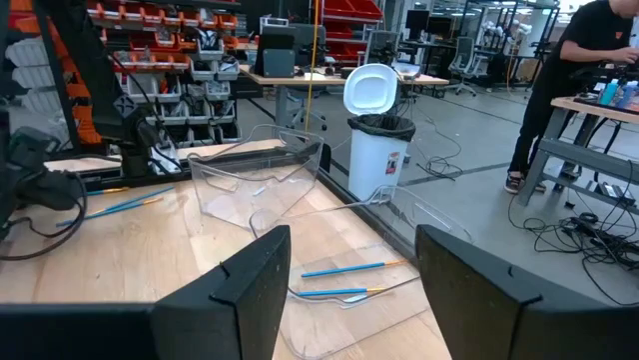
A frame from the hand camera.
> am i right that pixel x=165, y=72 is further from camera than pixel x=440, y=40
Nope
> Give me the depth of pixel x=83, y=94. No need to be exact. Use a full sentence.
Along the camera's viewing axis, pixel x=83, y=94 is 8 ft out.
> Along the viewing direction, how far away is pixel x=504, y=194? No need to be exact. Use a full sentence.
Along the camera's viewing axis, pixel x=504, y=194 is 9 ft out.
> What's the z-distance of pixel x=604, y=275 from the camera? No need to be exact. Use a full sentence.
The depth at pixel x=604, y=275 is 6 ft.
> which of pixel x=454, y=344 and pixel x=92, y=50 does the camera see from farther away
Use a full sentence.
Ranking pixel x=454, y=344 and pixel x=92, y=50 by depth, the farther comes out as pixel x=92, y=50.
